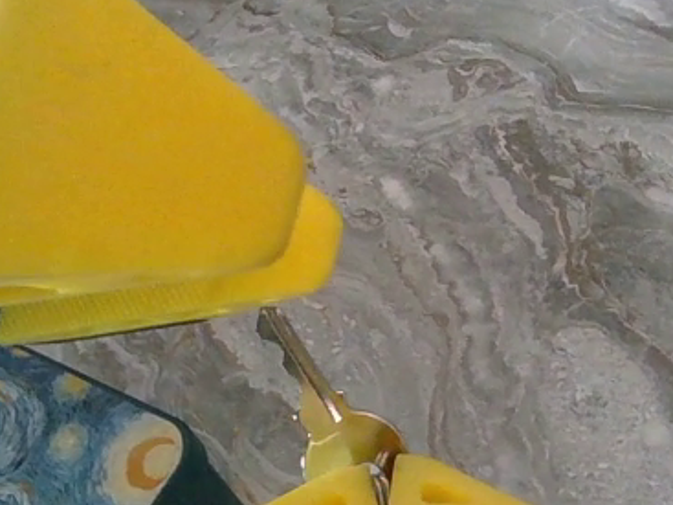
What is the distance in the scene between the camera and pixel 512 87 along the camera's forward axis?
47.1 cm

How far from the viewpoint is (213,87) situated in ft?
0.232

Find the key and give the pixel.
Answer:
[330, 432]

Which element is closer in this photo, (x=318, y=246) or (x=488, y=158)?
(x=318, y=246)

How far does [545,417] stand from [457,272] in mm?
95

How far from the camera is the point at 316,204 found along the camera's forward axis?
0.399 ft

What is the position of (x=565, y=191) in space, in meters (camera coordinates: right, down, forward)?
(0.130, -0.034, 0.400)

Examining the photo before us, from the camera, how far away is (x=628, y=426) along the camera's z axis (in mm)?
304

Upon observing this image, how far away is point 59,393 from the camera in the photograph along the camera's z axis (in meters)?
0.291

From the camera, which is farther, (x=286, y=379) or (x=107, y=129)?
(x=286, y=379)

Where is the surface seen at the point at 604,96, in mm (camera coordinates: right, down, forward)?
(171, -99, 445)

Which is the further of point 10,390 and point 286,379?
point 286,379

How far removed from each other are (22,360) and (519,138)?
0.300m

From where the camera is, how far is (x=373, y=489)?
0.272 ft

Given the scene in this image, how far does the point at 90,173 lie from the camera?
63 millimetres

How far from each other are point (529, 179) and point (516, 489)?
0.611 feet

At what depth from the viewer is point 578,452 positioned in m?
0.302

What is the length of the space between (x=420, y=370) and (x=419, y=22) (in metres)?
0.310
